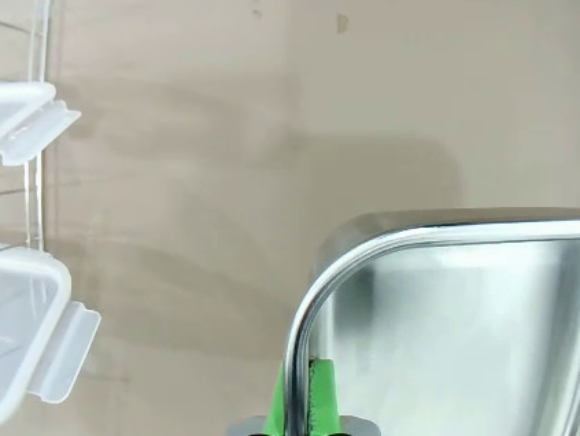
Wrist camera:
Prompt: Find out if the point at (x=329, y=100) is farther than 50 cm from the camera
True or false?
Response: false

Prompt: Looking at this photo, what's the depth of the point at (x=70, y=141)?
Response: 32.6 cm

Prompt: How far from the camera would you say the point at (x=316, y=192) is?
Response: 32.1 cm

Prompt: what depth is the point at (x=299, y=51) at
Response: 30.7 cm

Prompt: Is distance camera to the point at (x=240, y=161) smaller than 70 cm? True or false?
Response: true

Prompt: Estimate the distance from the camera to the point at (x=198, y=204).
Response: 32.7 cm

Prompt: What is the depth value of the point at (x=67, y=139)?
Response: 32.6 cm

